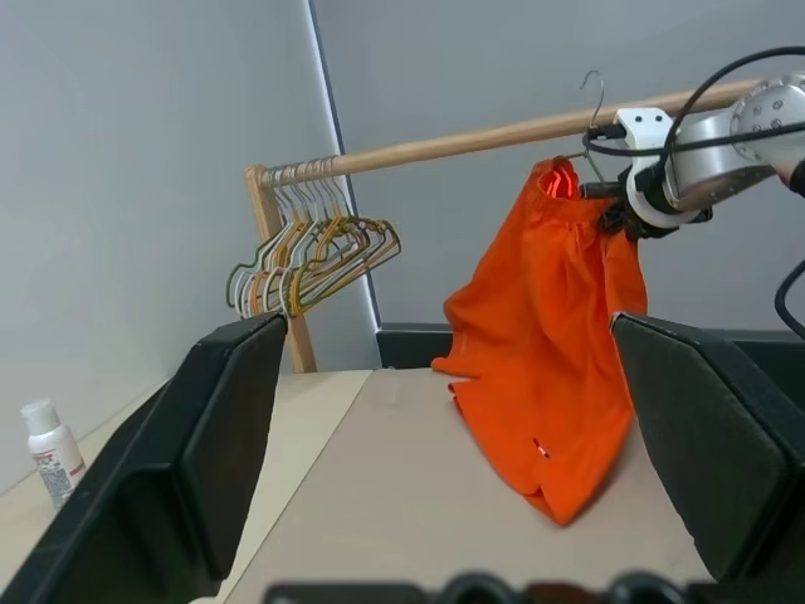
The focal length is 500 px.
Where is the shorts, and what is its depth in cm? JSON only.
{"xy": [541, 340], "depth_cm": 61.1}
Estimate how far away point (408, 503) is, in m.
0.469
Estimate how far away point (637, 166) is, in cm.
43.2
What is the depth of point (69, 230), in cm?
72.6
